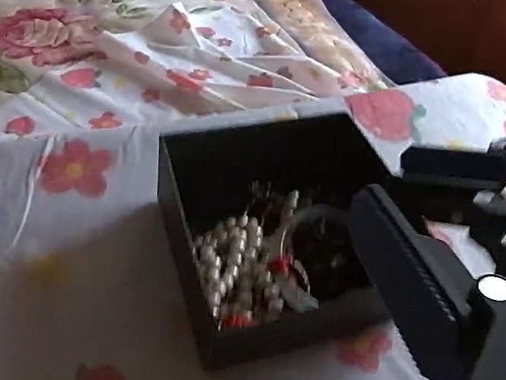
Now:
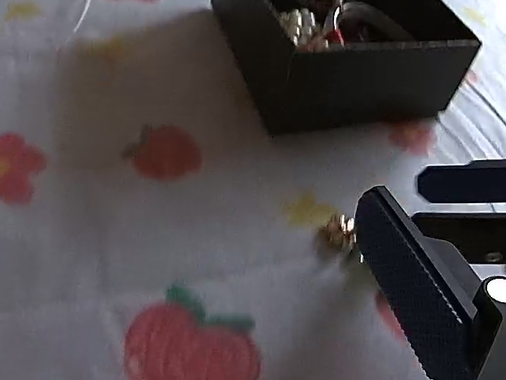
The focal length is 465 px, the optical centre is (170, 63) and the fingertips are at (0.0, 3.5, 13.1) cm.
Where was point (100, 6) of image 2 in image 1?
[42, 205]
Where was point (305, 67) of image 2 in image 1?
[227, 341]
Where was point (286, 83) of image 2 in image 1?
[211, 349]
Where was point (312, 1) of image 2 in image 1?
[267, 191]
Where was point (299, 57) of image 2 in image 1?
[220, 335]
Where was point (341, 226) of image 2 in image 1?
out of view
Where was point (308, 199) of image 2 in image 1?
out of view
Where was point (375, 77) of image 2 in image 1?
[314, 319]
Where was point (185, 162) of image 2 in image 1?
out of view
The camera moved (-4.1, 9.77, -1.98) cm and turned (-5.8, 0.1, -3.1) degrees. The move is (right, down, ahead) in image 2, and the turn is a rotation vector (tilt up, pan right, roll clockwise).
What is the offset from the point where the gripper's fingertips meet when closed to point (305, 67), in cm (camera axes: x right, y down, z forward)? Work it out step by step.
In image 1: (227, 341)
Lens distortion: too large to triangulate
Depth by eye ≈ 20.2 cm
Right of the camera = (x - centre x) · depth / focal length = (305 - 170) · 20.2 / 465 = 5.9 cm
Down from the camera = (y - centre y) · depth / focal length = (67 - 63) · 20.2 / 465 = 0.2 cm
Offset = (right, down, depth) - fingertips = (5.9, 0.2, 20.2) - (0.0, 3.5, 13.1) = (5.9, -3.3, 7.1) cm
Between the fingers? no
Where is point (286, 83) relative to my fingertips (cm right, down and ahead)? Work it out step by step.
In image 1: (211, 349)
Lens distortion: too large to triangulate
Depth by eye ≈ 20.7 cm
Right of the camera = (x - centre x) · depth / focal length = (286 - 170) · 20.7 / 465 = 5.2 cm
Down from the camera = (y - centre y) · depth / focal length = (83 - 63) · 20.7 / 465 = 0.9 cm
Offset = (right, down, depth) - fingertips = (5.2, 0.9, 20.7) - (0.0, 3.5, 13.1) = (5.2, -2.6, 7.6) cm
Between the fingers? no
